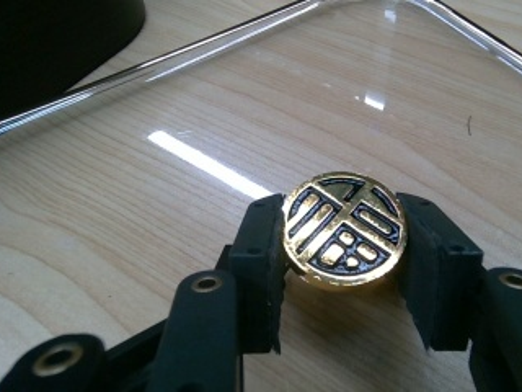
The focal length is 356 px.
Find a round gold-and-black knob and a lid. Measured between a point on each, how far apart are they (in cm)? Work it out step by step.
Round gold-and-black knob: pixel (343, 228), depth: about 7.6 cm
Lid: pixel (468, 115), depth: about 14.8 cm
Difference across the image: about 7.2 cm
Depth difference = 14.8 - 7.6 = 7.2 cm
Distance = sqrt(difference across the image^2 + depth difference^2) = sqrt(7.2^2 + 7.2^2) = 10.2 cm
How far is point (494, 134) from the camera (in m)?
0.14
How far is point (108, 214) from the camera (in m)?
0.13
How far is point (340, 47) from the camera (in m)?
0.18
